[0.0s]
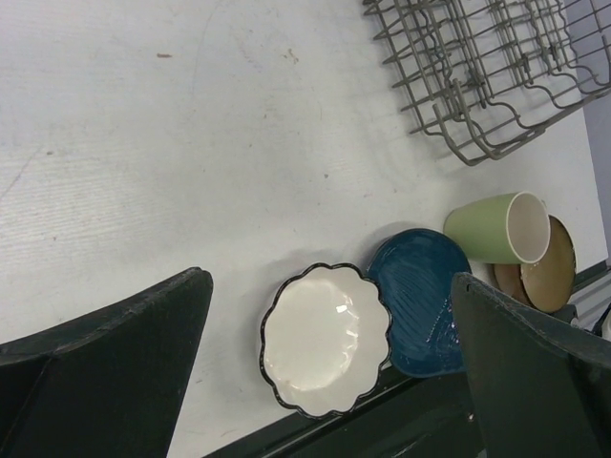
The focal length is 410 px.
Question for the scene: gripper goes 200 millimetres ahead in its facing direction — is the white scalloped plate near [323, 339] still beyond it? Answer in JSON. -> {"estimate": false}
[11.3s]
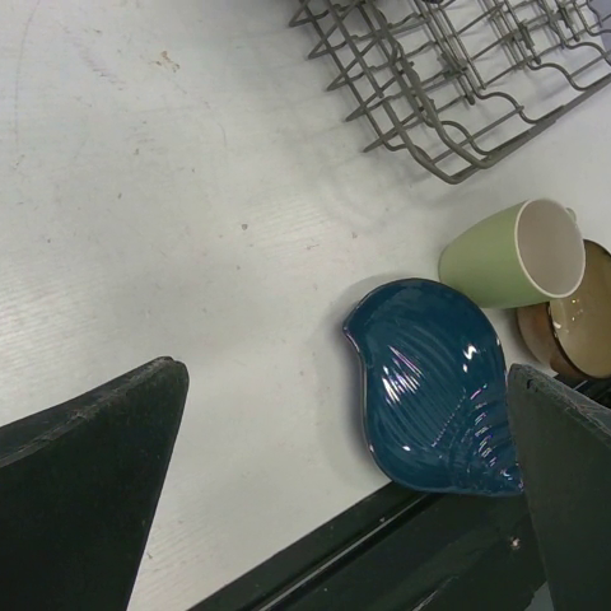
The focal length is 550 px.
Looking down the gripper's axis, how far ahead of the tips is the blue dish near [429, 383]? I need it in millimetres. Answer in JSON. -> {"estimate_mm": 149}
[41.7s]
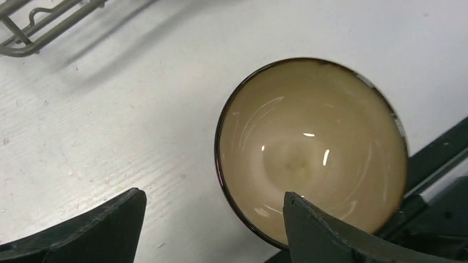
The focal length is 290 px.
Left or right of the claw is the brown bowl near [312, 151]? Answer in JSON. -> {"estimate": "right"}
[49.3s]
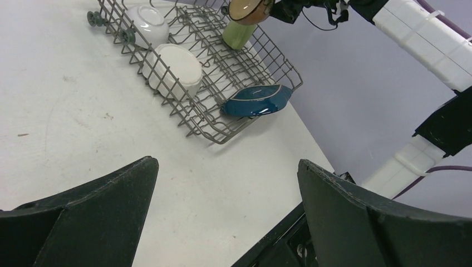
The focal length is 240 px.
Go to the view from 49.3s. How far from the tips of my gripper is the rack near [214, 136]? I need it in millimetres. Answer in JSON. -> {"estimate_mm": 372}
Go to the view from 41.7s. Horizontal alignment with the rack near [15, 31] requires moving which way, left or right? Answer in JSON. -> {"estimate": "left"}
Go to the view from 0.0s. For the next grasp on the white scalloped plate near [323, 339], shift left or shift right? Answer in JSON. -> {"estimate": "left"}
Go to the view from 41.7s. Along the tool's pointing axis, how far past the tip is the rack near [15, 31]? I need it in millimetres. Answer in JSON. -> {"estimate_mm": 153}
